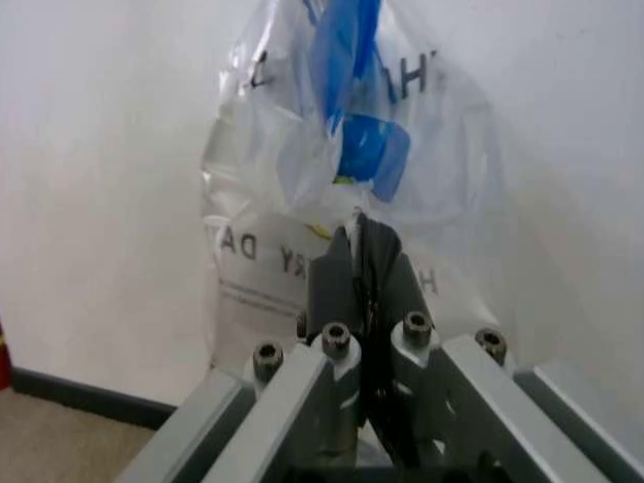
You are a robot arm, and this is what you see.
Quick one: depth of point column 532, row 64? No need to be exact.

Approx. 36 cm

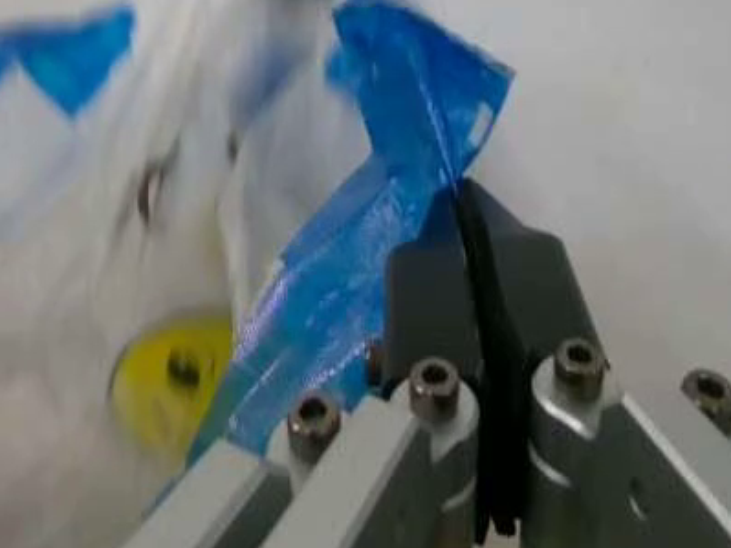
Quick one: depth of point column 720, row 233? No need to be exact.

Approx. 43 cm

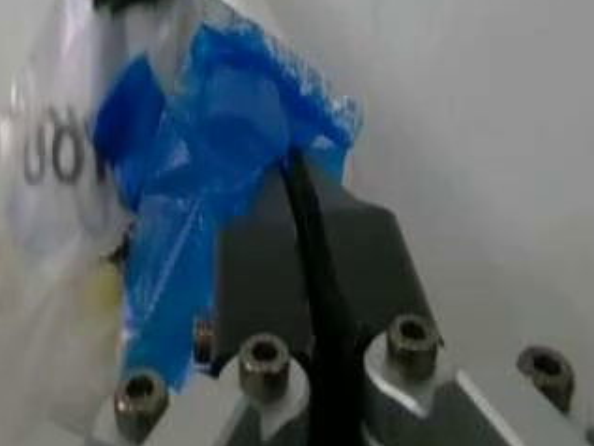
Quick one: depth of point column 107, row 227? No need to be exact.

Approx. 39 cm

